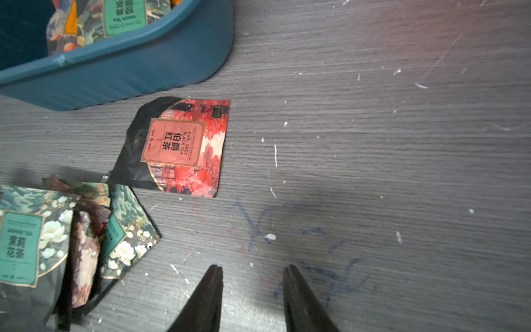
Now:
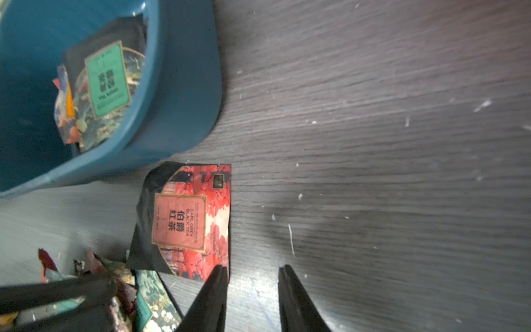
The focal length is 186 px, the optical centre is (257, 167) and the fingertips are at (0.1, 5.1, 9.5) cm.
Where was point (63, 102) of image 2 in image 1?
[62, 19]
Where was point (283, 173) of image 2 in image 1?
[273, 107]
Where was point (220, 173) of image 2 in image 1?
[220, 106]
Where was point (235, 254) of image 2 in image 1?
[225, 172]
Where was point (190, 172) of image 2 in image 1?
[190, 104]
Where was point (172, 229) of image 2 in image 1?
[166, 148]
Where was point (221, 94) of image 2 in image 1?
[230, 46]
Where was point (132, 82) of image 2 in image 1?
[151, 15]
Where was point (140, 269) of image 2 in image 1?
[120, 190]
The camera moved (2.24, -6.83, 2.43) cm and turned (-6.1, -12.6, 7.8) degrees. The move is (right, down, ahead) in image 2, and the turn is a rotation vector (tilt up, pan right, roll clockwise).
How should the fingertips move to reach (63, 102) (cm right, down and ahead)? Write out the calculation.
In image 1: (62, 19)
Lens distortion: small, but non-square pixels can throw off triangulation
Estimated depth ≈ 17.2 cm
Right of the camera ≈ -18.0 cm
Down from the camera ≈ -5.6 cm
Offset = (right, down, depth) - fingertips = (-18.0, -5.6, 17.2) - (0.1, 5.1, 9.5) = (-18.1, -10.7, 7.7) cm
Between the fingers? no
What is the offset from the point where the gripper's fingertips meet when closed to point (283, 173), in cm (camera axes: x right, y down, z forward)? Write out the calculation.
In image 1: (273, 107)
Lens distortion: small
Without the rotation = (273, 107) rotated by (6.1, 12.6, -7.8) degrees = (307, 77)
Parallax in y = 77 - 173 = -96 px
Pixels from centre = 77 - 167 = -90 px
Depth = (focal length · move down - pixels from centre · move ahead) / parallax = (186 · (-6.83) - (-90) · 2.43) / (-96) = (-1270.38 - (-218.7)) / (-96) = -1051.68 / (-96) = 11.0 cm
Right of the camera = (x - centre x) · depth / focal length = (283 - 257) · 11.0 / 186 = 1.5 cm
Down from the camera = (y - centre y) · depth / focal length = (173 - 167) · 11.0 / 186 = 0.4 cm
Offset = (right, down, depth) - fingertips = (1.5, 0.4, 11.0) - (0.1, 5.1, 9.5) = (1.4, -4.7, 1.5) cm
Between the fingers? no
